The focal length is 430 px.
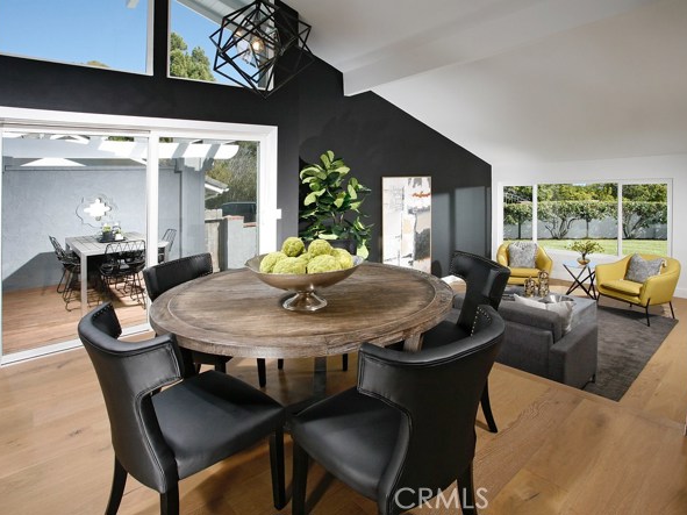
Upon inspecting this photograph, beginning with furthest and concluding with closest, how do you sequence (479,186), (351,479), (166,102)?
1. (479,186)
2. (166,102)
3. (351,479)

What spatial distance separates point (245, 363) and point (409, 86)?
4399mm

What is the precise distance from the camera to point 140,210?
482cm

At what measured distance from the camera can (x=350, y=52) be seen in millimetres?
5047

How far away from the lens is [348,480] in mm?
1264

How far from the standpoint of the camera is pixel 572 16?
10.8 feet

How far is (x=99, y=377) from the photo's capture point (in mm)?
1310

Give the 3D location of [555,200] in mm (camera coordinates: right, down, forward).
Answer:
(4012, -1080, 8112)

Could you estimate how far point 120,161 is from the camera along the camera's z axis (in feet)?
13.4

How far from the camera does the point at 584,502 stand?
1702mm

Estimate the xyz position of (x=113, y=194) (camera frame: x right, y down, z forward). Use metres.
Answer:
(-2.40, -0.65, 4.47)

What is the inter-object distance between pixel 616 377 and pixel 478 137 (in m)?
4.37

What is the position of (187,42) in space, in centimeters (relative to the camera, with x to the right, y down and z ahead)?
(-142, -195, 389)

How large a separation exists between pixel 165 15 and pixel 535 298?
15.4 ft

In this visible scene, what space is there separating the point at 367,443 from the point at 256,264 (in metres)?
0.93

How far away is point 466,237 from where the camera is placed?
313 inches

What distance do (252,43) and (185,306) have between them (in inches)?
53.7

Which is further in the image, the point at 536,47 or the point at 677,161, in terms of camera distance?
the point at 677,161

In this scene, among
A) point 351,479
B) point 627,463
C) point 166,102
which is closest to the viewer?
point 351,479

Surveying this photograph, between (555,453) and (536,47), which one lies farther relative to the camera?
(536,47)

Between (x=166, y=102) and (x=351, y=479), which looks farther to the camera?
(x=166, y=102)

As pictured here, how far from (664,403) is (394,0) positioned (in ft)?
13.6

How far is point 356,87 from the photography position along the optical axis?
5.40 metres
